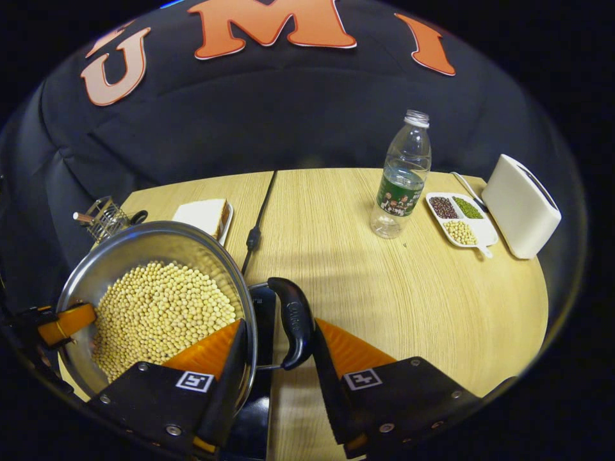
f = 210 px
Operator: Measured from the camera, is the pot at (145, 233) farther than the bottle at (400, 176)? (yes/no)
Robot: no
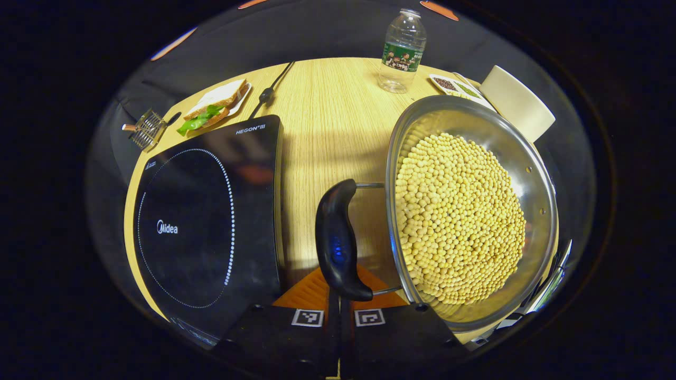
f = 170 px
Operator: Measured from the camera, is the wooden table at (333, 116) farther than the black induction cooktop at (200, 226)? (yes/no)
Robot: yes
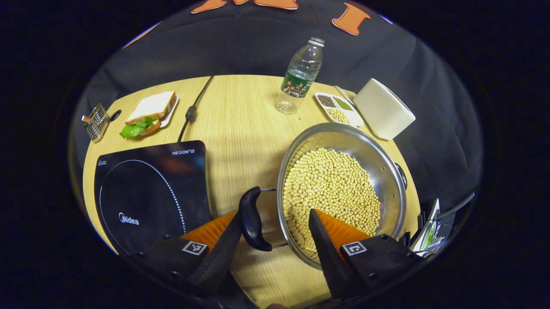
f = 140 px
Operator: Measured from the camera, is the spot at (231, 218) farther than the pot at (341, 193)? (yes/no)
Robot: no
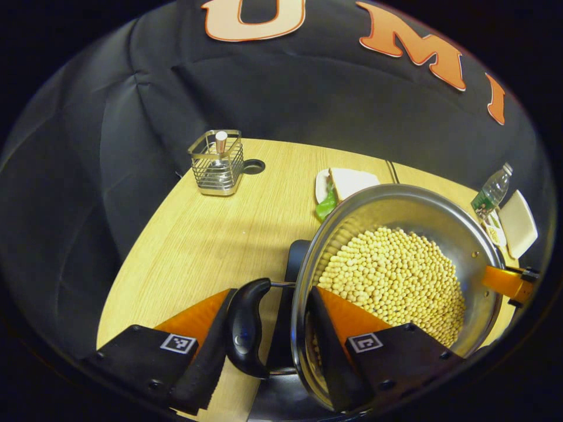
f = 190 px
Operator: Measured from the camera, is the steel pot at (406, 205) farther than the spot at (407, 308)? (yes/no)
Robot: yes
